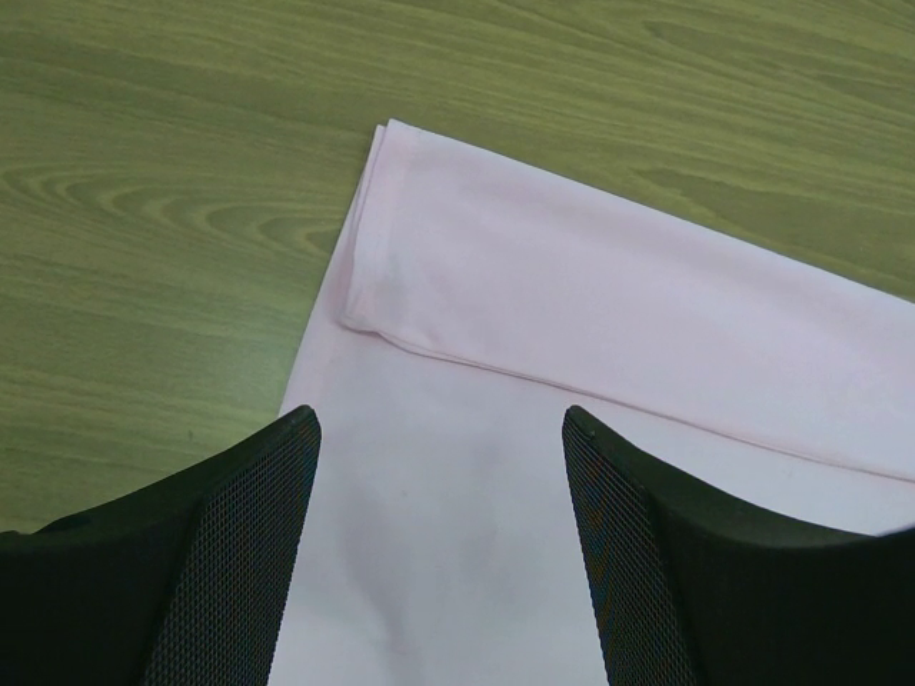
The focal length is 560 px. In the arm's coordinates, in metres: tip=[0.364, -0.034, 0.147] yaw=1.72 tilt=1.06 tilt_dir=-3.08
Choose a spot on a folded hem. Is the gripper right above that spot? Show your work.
Folded hem: pixel (572, 286)
Where the gripper would land: (408, 435)
Error right in the image ~ 0.085 m
Error up in the image ~ 0.077 m
Image right, in the arm's axes = (cos(yaw), sin(yaw)) = (cos(1.72), sin(1.72)) = (-0.149, 0.989)
Image up, in the arm's axes = (-sin(yaw), cos(yaw)) = (-0.989, -0.149)
Move = error right * image right + error up * image up = 0.085 * (-0.149, 0.989) + 0.077 * (-0.989, -0.149) = (-0.089, 0.073) m
Target = tip + move = (0.364, -0.034) + (-0.089, 0.073) = (0.275, 0.039) m
Distance to move = sqrt((-0.089)**2 + 0.073**2) = 0.115 m
Lined up (within 0.02 m)? 0.115 >= 0.02, so no
